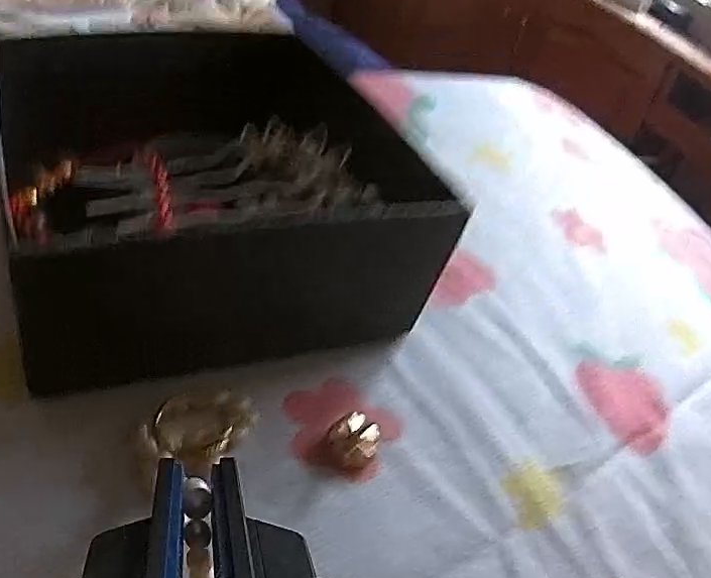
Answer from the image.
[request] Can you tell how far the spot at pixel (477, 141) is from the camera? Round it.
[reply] 35 cm
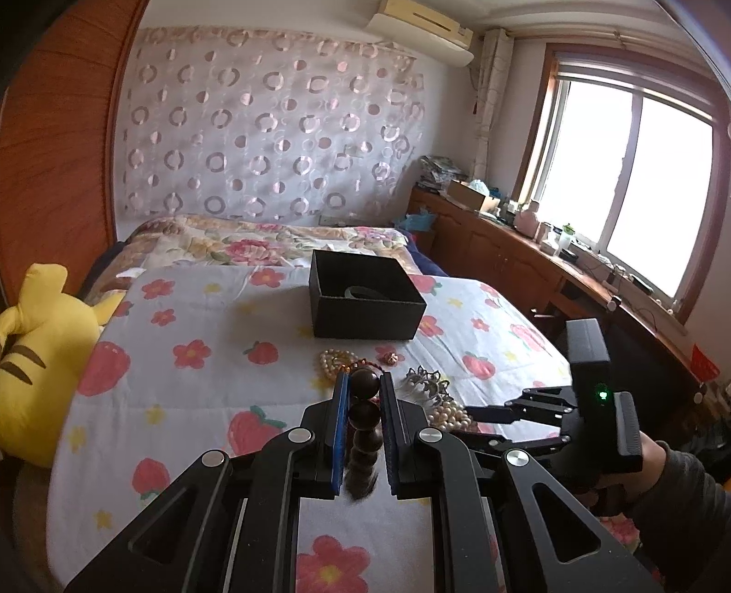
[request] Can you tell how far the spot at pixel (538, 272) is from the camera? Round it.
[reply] 131 cm
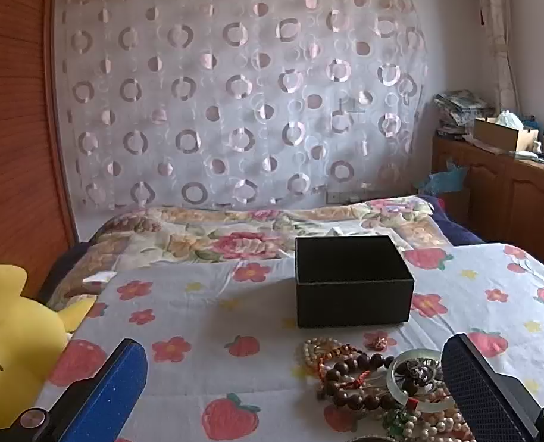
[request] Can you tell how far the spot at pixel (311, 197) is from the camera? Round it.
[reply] 234 cm
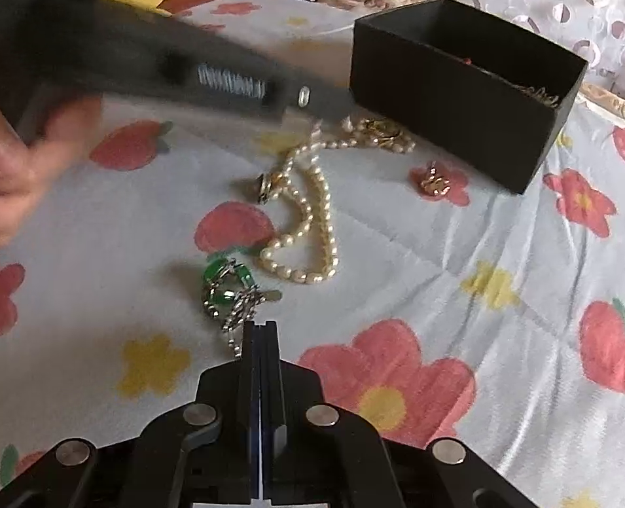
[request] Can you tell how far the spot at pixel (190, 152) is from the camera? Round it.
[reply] 21 cm
